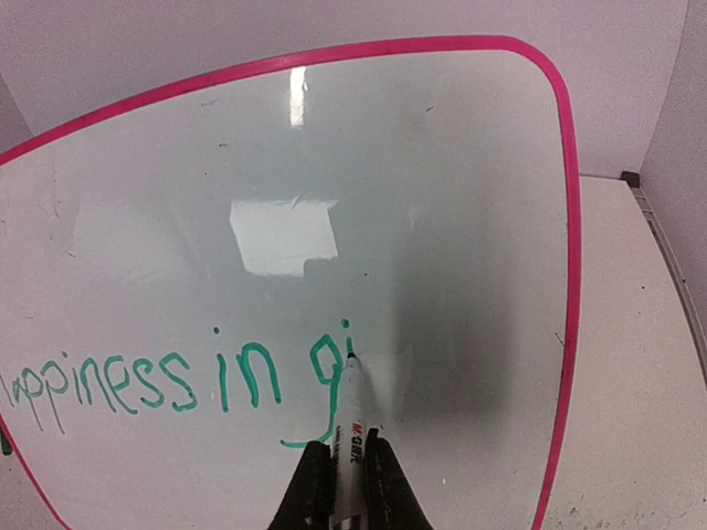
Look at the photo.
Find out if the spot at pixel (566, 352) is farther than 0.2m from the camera No
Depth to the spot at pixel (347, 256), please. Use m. 0.140m
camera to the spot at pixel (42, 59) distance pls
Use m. 0.460m
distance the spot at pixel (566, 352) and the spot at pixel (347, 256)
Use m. 0.102m
